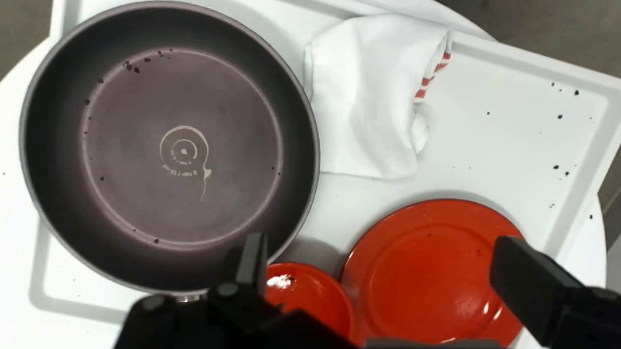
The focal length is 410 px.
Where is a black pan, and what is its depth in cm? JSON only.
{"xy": [171, 144], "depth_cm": 48.7}
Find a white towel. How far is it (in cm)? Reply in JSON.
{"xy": [375, 58], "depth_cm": 46.8}
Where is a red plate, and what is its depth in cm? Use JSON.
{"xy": [425, 299], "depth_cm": 55.4}
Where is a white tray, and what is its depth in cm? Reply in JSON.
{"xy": [493, 153], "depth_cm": 50.7}
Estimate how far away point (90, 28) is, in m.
0.419
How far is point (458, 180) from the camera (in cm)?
51.4
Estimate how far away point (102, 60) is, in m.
0.454
